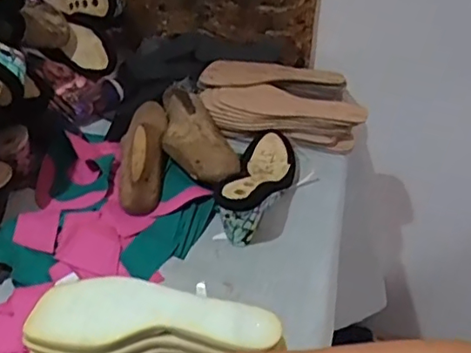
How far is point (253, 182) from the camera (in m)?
0.77
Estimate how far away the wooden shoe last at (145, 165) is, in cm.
86.6
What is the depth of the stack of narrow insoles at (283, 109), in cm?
95.5
